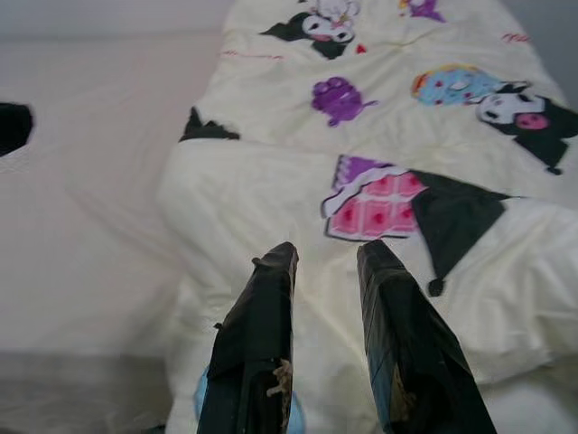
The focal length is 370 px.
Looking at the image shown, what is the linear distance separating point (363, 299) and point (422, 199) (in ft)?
0.752

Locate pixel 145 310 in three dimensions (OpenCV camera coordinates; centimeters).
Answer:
(-16.4, 11.4, 42.6)

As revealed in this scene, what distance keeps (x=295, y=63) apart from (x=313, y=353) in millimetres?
543

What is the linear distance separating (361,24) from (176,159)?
567mm

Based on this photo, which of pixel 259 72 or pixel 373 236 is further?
pixel 259 72

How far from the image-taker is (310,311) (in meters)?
0.290

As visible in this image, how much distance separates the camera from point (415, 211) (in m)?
0.305

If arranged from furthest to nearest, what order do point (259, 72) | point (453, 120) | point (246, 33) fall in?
point (246, 33) → point (259, 72) → point (453, 120)

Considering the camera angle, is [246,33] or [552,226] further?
[246,33]

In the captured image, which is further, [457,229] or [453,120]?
[453,120]

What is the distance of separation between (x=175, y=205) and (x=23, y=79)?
79.9cm

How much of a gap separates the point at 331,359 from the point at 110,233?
0.375 meters

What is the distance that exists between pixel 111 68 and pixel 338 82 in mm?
575

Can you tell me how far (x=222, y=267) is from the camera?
12.59 inches

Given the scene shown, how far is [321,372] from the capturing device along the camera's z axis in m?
0.266

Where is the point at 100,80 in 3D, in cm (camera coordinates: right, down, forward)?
(-42.5, -29.9, 83.6)

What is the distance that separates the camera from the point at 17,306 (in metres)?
0.451

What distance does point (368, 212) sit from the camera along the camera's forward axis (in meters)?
0.325

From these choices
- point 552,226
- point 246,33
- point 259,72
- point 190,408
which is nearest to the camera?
point 552,226

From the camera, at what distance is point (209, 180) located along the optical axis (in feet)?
1.219

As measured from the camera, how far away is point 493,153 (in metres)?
0.481

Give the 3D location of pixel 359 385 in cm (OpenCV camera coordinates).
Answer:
(5.2, 12.5, 26.6)

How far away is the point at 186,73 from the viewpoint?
810mm
